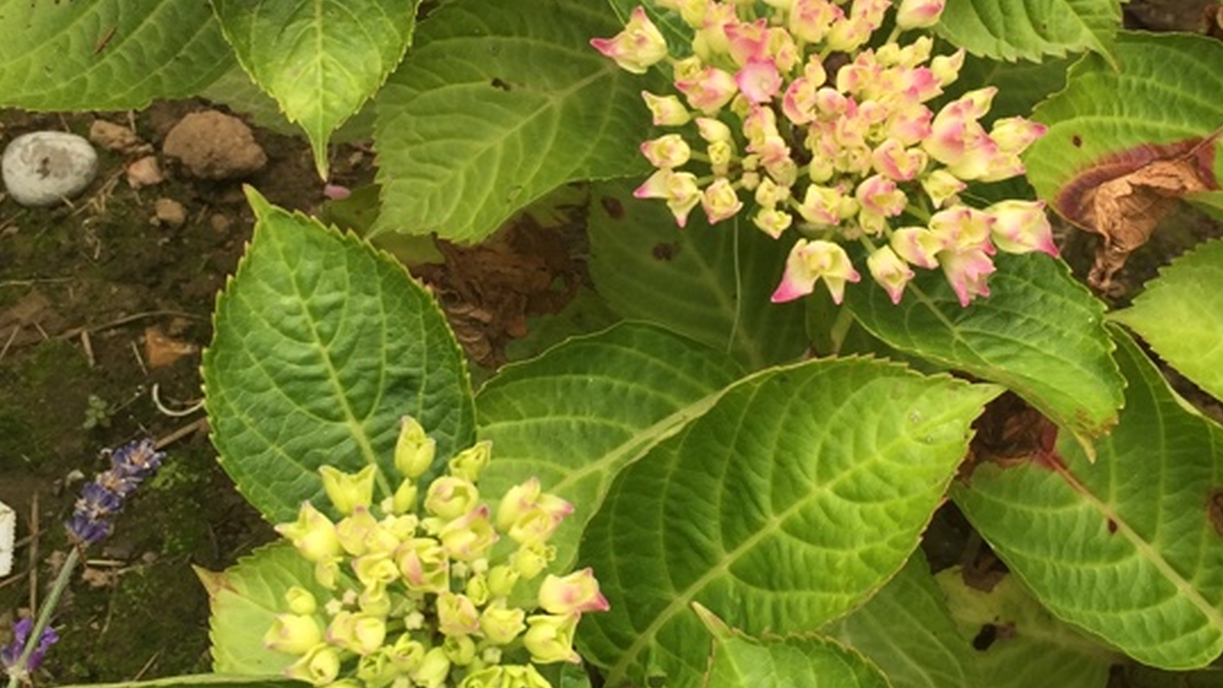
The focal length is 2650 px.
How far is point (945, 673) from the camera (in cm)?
75.3
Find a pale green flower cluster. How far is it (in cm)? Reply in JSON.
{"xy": [425, 596], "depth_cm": 61.9}
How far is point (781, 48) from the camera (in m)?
0.67
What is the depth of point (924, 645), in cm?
75.5
